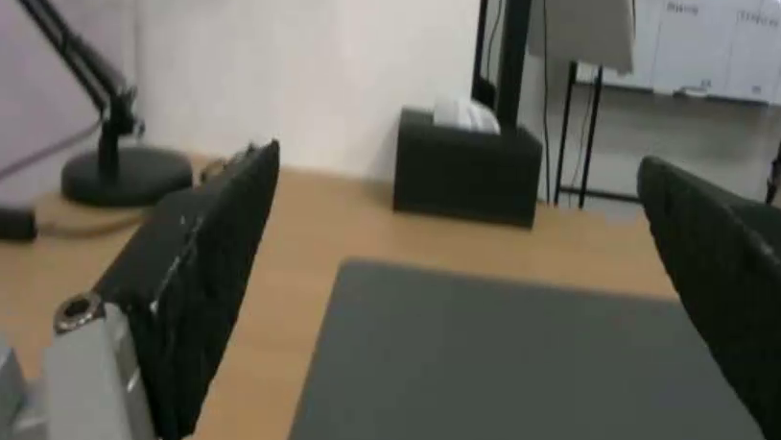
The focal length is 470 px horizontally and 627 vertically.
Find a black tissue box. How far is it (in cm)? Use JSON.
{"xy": [458, 173], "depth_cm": 65.1}
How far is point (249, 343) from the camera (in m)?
0.373
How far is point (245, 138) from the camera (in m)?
0.765
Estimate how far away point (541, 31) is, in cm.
195.2
